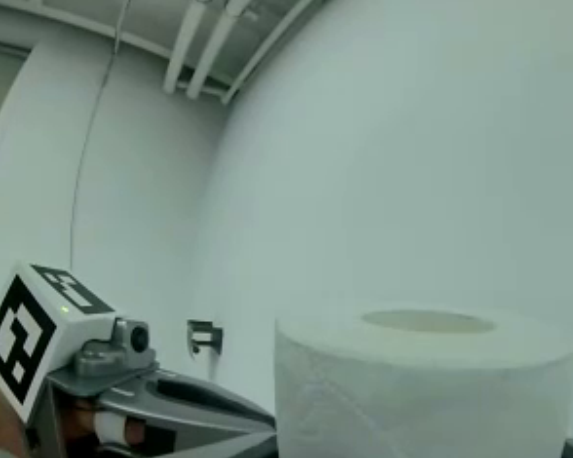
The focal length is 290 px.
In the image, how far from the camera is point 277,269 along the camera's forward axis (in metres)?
0.750

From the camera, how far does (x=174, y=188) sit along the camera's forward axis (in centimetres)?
213.7

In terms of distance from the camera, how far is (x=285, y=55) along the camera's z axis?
142.6 cm

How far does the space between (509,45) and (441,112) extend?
0.143m

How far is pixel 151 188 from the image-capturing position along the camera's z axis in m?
2.078

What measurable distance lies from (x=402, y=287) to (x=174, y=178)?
204.3 centimetres

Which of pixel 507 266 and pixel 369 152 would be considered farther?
pixel 369 152

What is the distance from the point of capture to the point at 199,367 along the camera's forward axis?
1314mm

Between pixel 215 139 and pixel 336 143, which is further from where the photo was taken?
pixel 215 139

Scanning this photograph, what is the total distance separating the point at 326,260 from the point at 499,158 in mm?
355

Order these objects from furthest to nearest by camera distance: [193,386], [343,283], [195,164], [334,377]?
[195,164], [343,283], [193,386], [334,377]

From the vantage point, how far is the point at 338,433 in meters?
0.055

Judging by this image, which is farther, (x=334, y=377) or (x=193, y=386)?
(x=193, y=386)

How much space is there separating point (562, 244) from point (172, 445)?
0.346 meters

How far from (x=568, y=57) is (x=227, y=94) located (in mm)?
2159

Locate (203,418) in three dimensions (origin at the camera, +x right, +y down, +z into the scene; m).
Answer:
(-0.054, 0.101, 0.155)

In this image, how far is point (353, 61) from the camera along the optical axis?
2.414 ft

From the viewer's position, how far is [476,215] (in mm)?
297

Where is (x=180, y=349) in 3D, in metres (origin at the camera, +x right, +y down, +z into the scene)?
(-0.698, 0.710, 1.851)

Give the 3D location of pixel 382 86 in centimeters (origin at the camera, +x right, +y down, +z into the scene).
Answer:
(17.3, -29.6, 57.0)

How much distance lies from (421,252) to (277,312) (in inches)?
16.74

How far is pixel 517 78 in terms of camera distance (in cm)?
29.5

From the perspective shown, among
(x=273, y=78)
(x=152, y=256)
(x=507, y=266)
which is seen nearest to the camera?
(x=507, y=266)
